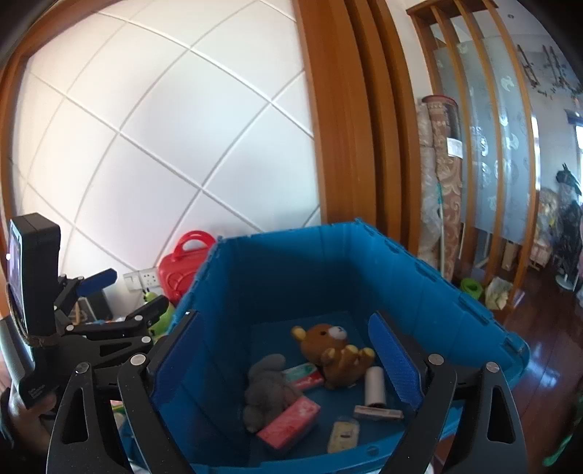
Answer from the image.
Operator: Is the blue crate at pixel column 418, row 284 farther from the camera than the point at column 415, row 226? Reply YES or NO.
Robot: NO.
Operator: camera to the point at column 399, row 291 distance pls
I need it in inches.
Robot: 15.6 in.
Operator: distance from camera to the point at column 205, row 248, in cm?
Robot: 74.4 cm.
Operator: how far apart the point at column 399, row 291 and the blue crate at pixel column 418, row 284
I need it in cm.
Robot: 6.6 cm.
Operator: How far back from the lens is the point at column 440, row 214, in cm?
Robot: 92.6 cm.
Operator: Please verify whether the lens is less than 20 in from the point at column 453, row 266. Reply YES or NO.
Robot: NO.
